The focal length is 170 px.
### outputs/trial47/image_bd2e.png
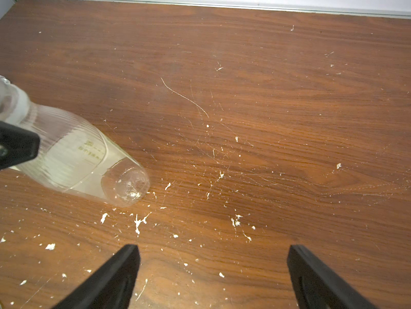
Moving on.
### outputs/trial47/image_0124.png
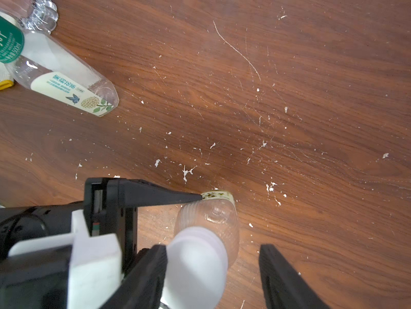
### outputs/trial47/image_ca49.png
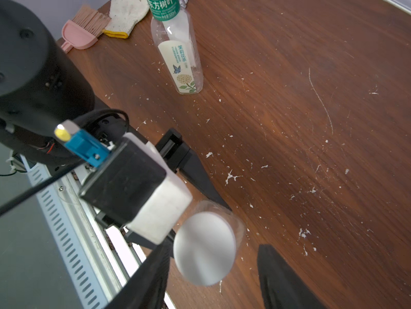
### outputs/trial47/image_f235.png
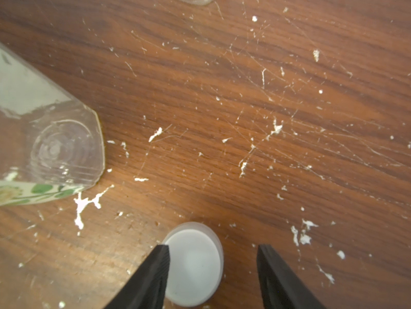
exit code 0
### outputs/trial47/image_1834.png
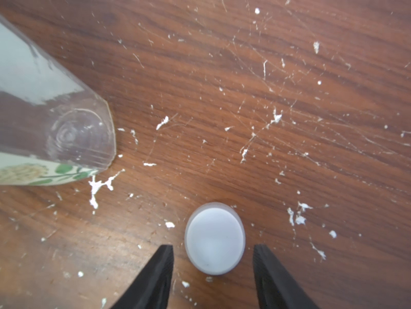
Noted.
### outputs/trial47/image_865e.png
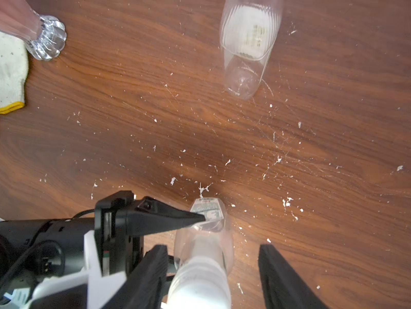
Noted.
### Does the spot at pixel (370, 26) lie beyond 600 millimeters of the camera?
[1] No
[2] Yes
[1] No

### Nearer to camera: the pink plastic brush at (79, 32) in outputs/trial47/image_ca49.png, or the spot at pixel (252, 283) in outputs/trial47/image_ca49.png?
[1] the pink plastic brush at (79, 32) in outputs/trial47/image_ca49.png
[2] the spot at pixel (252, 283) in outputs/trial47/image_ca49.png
[2] the spot at pixel (252, 283) in outputs/trial47/image_ca49.png

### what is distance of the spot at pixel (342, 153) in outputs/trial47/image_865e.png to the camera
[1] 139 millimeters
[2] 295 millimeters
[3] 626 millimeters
[2] 295 millimeters

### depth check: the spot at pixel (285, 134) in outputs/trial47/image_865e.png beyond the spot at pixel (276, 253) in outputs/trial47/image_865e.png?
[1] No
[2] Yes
[2] Yes

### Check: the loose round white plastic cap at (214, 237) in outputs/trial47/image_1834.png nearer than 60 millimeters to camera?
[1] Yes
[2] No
[2] No

